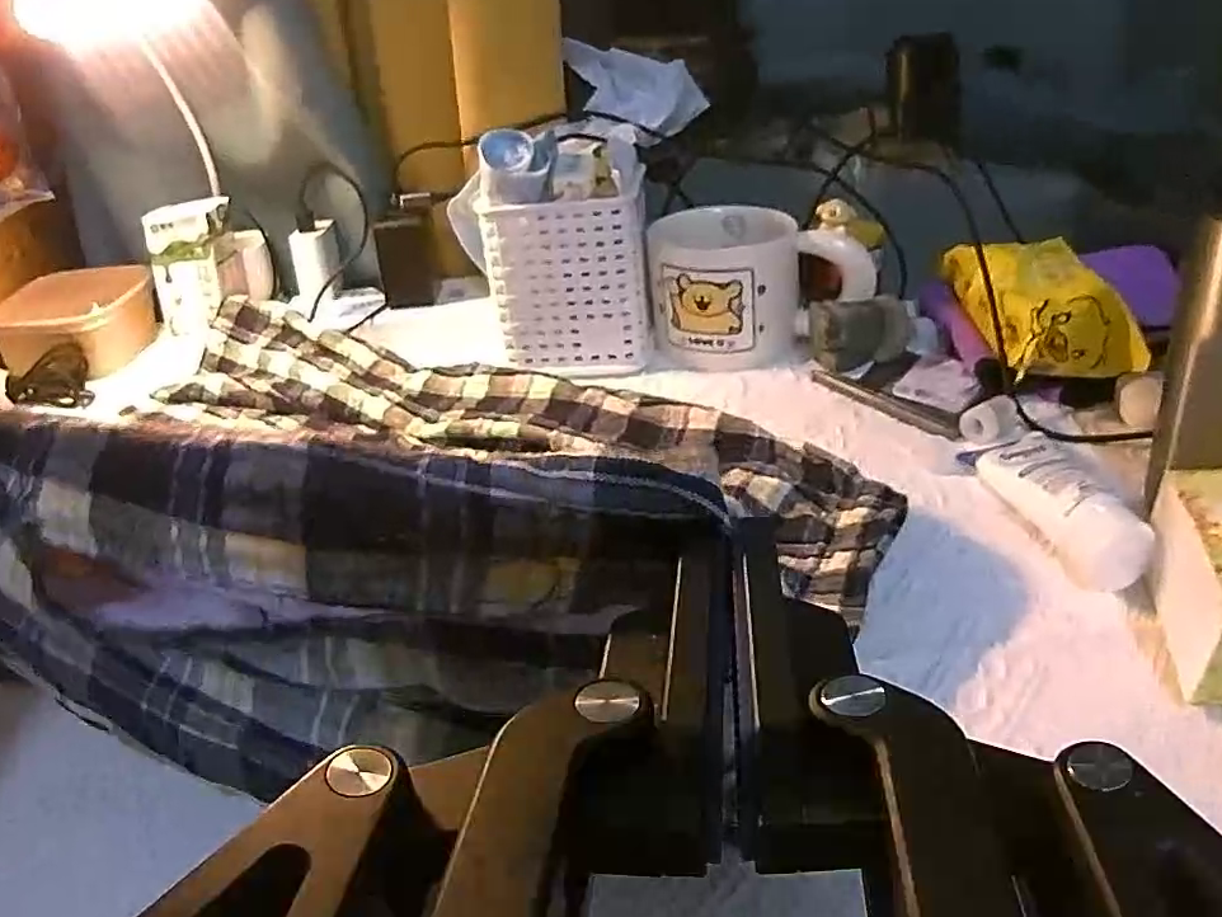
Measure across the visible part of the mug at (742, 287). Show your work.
Actual size ≈ 13.9 cm
Edge pixels: (652, 287), (875, 287)
Apparent size = 875 - 652 = 223 px
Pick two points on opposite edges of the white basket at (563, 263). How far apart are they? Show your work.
Actual size ≈ 9.4 cm
Edge pixels: (490, 289), (644, 280)
Apparent size = √((644 - 490)² + (289 - 280)²) = 154 px
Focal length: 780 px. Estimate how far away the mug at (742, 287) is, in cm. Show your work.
Depth = focal length · actual size / apparent size = 780 · 13.9 / 223 = 48.6 cm
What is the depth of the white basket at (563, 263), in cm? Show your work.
Depth = focal length · actual size / apparent size = 780 · 9.4 / 154 = 47.6 cm
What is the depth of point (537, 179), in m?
0.422
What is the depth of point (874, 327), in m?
0.453
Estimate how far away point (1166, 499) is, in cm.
27.3
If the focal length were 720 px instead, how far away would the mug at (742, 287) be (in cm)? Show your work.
Depth = focal length · actual size / apparent size = 720 · 13.9 / 223 = 44.9 cm
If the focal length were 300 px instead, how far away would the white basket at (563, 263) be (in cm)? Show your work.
Depth = focal length · actual size / apparent size = 300 · 9.4 / 154 = 18.3 cm
